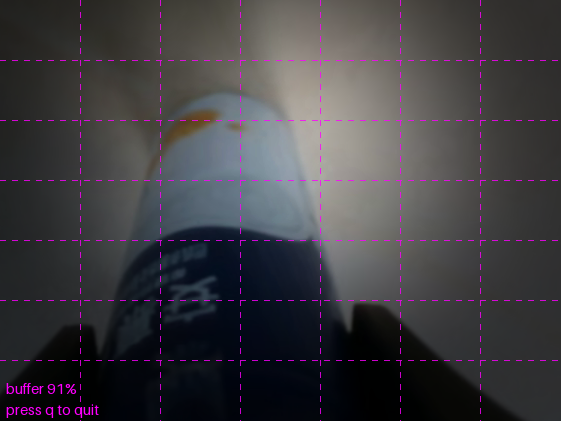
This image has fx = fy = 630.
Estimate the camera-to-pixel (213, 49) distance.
Approx. 0.212 m
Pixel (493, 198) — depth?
Approx. 0.243 m
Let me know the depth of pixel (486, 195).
Approx. 0.242 m
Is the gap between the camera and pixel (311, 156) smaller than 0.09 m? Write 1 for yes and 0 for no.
0
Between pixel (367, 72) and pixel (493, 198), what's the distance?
Approx. 0.071 m
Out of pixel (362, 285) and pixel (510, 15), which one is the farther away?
Pixel (362, 285)
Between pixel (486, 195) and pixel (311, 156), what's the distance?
Approx. 0.069 m
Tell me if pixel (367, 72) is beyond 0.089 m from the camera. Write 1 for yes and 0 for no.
1
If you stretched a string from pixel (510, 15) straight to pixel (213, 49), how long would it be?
Approx. 0.099 m
